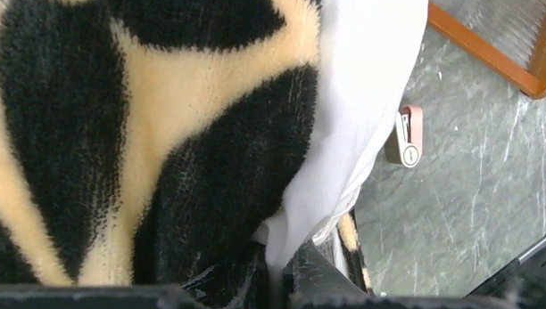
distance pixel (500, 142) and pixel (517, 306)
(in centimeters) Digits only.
21.7

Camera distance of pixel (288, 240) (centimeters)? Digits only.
10.7

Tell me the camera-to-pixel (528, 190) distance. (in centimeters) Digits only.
50.6

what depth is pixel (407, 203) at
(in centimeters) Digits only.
43.3

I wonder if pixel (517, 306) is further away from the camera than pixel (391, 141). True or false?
True

